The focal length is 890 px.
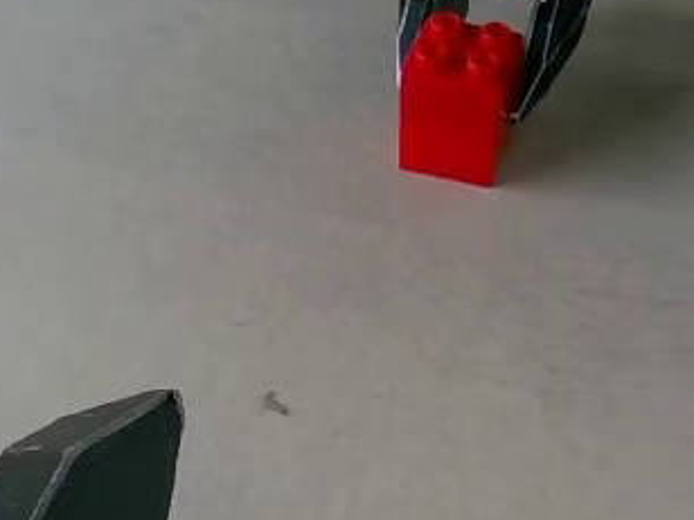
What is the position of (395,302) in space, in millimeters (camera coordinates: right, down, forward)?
(13, 11, 237)

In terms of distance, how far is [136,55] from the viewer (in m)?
0.334

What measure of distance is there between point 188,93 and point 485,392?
16.0cm

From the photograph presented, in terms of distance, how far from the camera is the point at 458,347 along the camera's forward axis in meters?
0.224

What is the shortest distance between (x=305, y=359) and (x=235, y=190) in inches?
2.87

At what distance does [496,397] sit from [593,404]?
0.023 m

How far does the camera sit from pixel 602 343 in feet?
0.736

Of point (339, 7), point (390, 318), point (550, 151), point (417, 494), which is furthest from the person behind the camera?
point (339, 7)

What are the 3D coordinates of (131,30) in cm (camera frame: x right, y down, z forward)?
(-7.9, -8.5, 34.8)

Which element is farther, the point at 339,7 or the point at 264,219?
the point at 339,7

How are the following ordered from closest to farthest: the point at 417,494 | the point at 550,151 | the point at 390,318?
the point at 417,494, the point at 390,318, the point at 550,151

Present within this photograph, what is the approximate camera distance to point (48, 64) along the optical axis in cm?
33.0

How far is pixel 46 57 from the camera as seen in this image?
1.095 ft

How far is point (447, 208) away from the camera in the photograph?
0.876 ft

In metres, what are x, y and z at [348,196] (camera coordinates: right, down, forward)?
(0.001, -0.018, 0.272)

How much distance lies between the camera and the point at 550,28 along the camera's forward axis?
27.4 cm

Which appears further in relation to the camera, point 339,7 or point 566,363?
point 339,7

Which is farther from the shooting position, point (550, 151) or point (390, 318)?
point (550, 151)

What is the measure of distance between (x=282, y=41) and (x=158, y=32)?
0.047 metres

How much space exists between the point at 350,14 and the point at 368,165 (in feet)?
0.321

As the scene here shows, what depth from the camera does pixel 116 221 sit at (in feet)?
0.864

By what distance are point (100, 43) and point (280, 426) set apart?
19.3 centimetres

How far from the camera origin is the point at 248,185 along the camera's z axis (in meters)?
0.276
